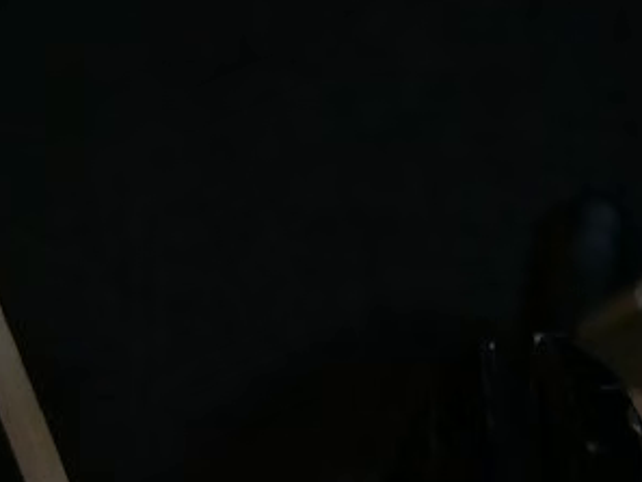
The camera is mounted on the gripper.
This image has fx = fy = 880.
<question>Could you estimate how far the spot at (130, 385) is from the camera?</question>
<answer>About 665 millimetres.</answer>
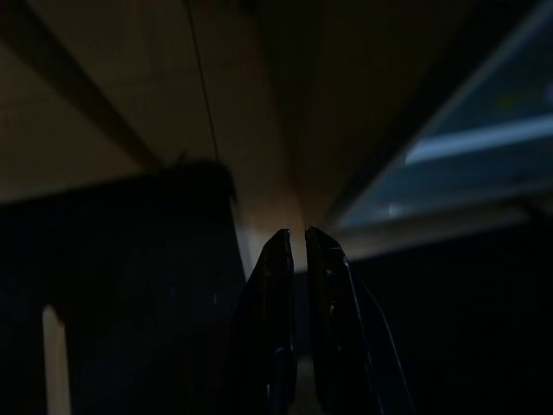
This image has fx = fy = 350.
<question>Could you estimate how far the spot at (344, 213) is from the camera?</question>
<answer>About 378 millimetres.</answer>
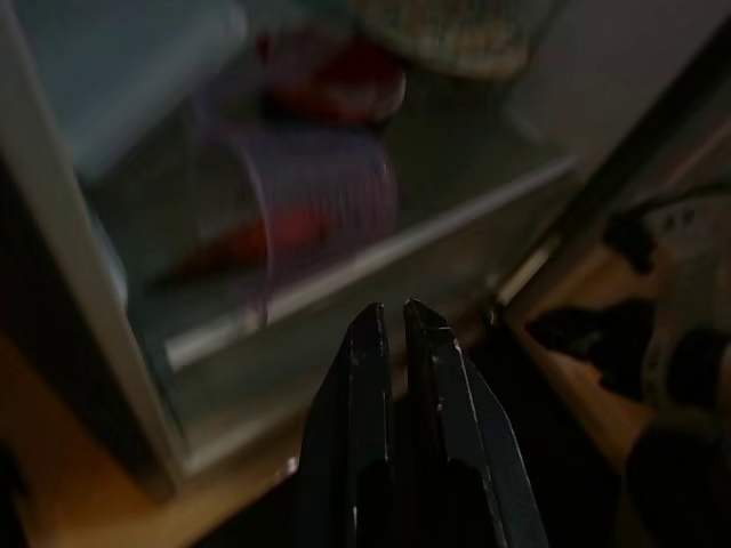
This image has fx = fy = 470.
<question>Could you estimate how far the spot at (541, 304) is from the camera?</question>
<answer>About 571 millimetres.</answer>
